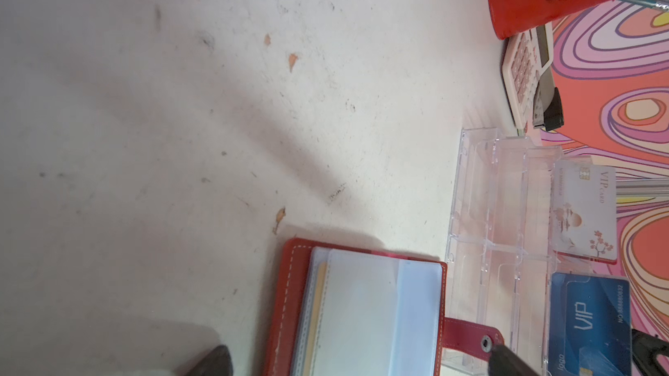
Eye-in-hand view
Input: A caption banner slides in from one edge of the photo. From which edge, bottom or top, must it come to cover the white VIP card seen at (586, 187) before the blue card seen at (588, 301)?
Output: top
Input: If the blue card seen at (588, 301) is the target, which direction of camera turn would worsen the aim, left or right?
Output: left
